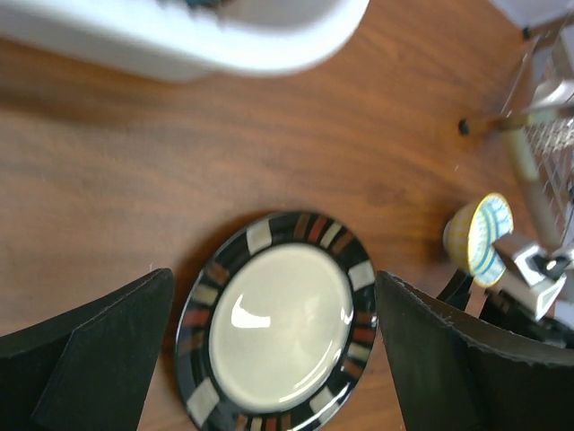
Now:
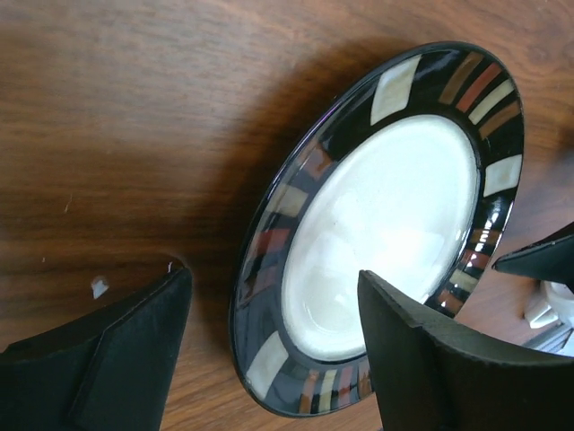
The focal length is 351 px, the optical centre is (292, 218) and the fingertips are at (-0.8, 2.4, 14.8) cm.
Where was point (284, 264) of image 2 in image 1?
[208, 332]
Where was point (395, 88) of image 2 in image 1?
[259, 234]
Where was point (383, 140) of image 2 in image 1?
[264, 260]
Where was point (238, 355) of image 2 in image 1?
[180, 387]
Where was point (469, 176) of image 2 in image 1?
[338, 277]
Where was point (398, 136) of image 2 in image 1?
[275, 257]
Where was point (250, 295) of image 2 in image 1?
[186, 350]
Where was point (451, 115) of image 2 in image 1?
[308, 243]
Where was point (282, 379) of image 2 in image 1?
[215, 416]
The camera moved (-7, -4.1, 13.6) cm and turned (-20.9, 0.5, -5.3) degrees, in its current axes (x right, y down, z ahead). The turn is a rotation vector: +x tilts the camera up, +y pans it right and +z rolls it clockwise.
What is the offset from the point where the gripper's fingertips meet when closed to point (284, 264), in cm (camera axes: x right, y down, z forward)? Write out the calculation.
Match in image 1: (208, 332)
Lens distortion: small
Without the rotation = (208, 332) rotated by (20.9, -0.5, 5.3) degrees = (205, 193)
Parallax in x = 205 − 284 = -79 px
Pixels from centre = 205 − 292 = -87 px
Depth = (focal length × move right − pixels from centre × move ahead) / parallax = (351 × (-7) − (-87) × 13.6) / (-79) = (-2457 − (-1183.2)) / (-79) = -1273.8 / (-79) = 16.1 cm
Right of the camera = (x − centre x) × depth / focal length = (284 − 292) × 16.1 / 351 = -0.4 cm
Down from the camera = (y − centre y) × depth / focal length = (264 − 218) × 16.1 / 351 = 2.1 cm
Offset = (right, down, depth) − fingertips = (-0.4, 2.1, 16.1) − (-0.8, 2.4, 14.8) = (0.4, -0.3, 1.3) cm
Between the fingers? maybe
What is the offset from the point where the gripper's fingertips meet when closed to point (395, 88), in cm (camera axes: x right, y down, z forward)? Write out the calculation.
Match in image 1: (259, 234)
Lens distortion: small
Without the rotation = (259, 234) rotated by (20.9, -0.5, 5.3) degrees = (259, 99)
Parallax in x = 259 − 395 = -136 px
Pixels from centre = 259 − 292 = -33 px
Depth = (focal length × move right − pixels from centre × move ahead) / parallax = (351 × (-7) − (-33) × 13.6) / (-136) = (-2457 − (-448.8)) / (-136) = -2008.2 / (-136) = 14.8 cm
Right of the camera = (x − centre x) × depth / focal length = (395 − 292) × 14.8 / 351 = 4.3 cm
Down from the camera = (y − centre y) × depth / focal length = (88 − 218) × 14.8 / 351 = -5.5 cm
Offset = (right, down, depth) − fingertips = (4.3, -5.5, 14.8) − (-0.8, 2.4, 14.8) = (5.1, -7.9, 0.0) cm
Between the fingers? no
